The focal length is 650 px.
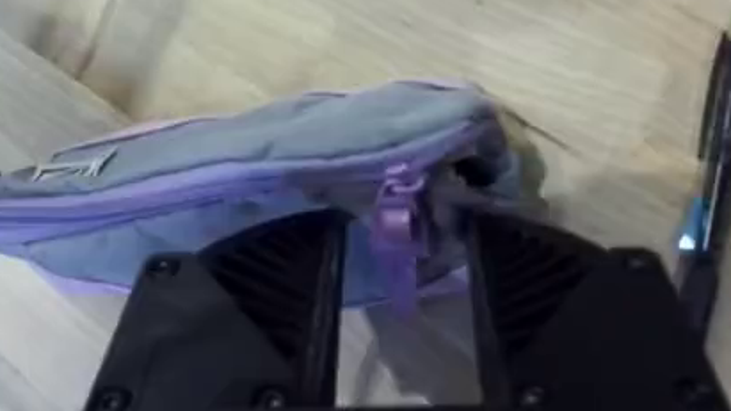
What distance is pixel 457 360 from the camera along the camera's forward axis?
10.38 inches

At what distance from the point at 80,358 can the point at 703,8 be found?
1.038 feet

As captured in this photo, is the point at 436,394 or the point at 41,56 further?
the point at 41,56

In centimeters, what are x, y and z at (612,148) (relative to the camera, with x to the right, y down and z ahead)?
(9.5, -2.2, 24.5)

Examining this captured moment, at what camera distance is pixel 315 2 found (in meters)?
0.289

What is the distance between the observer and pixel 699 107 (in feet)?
0.769

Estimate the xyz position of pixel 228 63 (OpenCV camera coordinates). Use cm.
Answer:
(-6.4, -6.7, 30.3)

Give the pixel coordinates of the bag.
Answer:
(212, 161)

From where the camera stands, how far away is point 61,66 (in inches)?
13.25

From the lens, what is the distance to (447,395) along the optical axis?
0.265 m

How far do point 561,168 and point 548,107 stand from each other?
0.081 feet

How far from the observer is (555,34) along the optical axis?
253 millimetres

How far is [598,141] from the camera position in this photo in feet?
0.809

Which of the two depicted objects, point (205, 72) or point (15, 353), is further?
point (15, 353)

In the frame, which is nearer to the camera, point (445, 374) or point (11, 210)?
point (11, 210)

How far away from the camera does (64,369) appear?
32.9cm

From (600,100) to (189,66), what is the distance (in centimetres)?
18.8
